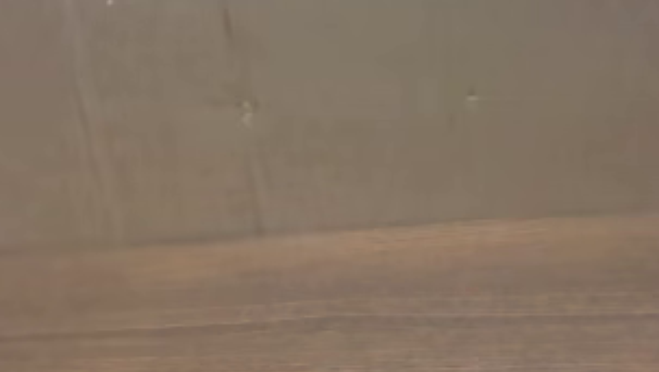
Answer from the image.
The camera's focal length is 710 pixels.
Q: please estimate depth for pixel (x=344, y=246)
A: 61.3 centimetres.
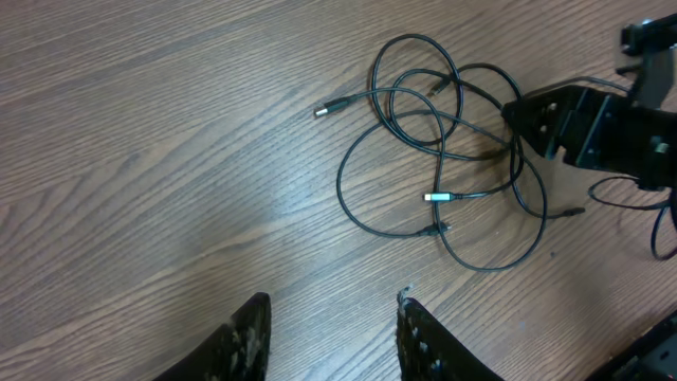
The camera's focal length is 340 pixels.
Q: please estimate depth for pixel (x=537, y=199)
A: 44.4 centimetres.
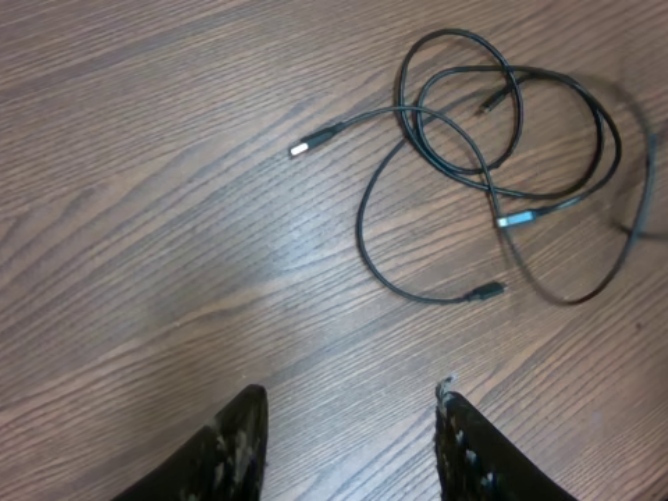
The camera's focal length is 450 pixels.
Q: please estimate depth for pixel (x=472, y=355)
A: 39.8 centimetres.
